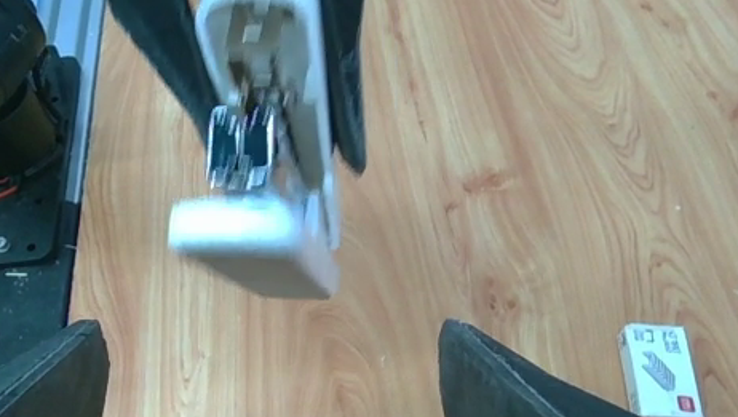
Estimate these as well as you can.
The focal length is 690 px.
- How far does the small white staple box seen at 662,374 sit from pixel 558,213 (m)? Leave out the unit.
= 0.122
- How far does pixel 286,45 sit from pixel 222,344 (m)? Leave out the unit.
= 0.286
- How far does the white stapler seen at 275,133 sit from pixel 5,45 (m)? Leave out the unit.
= 0.326
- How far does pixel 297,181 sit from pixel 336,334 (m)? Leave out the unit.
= 0.244
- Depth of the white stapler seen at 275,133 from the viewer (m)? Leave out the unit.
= 0.156
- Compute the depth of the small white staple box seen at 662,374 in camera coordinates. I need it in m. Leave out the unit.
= 0.380
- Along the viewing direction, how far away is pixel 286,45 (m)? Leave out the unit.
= 0.163
